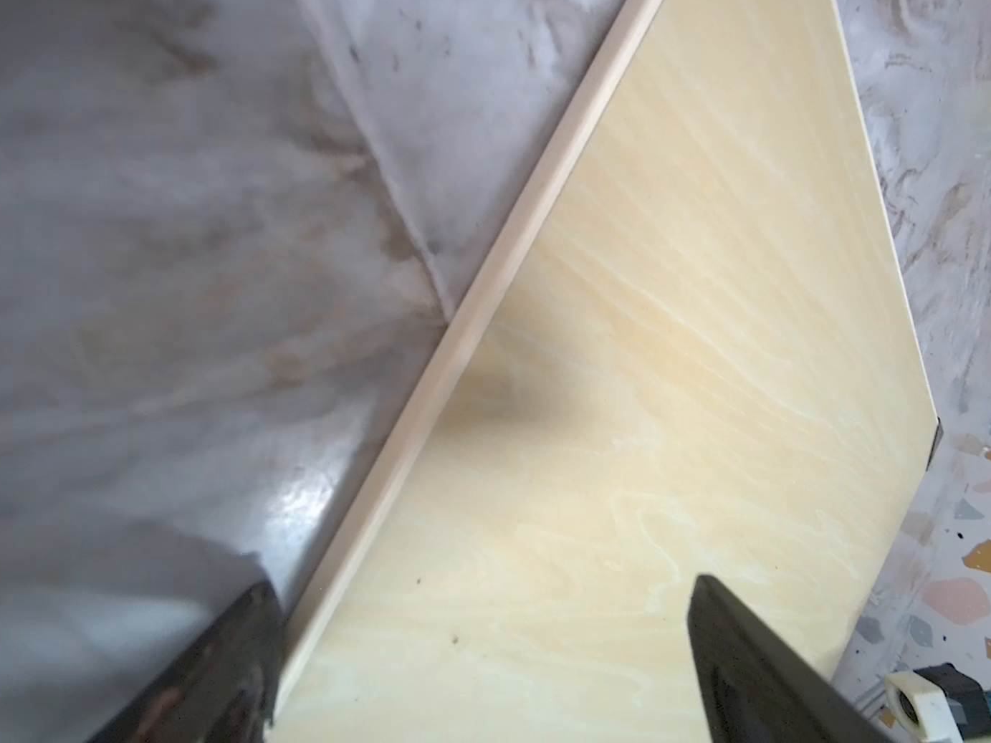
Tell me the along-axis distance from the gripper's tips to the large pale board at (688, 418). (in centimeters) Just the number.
7.1
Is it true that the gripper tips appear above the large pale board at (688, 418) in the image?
no
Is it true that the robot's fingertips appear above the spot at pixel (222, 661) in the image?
yes
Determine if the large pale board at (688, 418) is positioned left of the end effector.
no
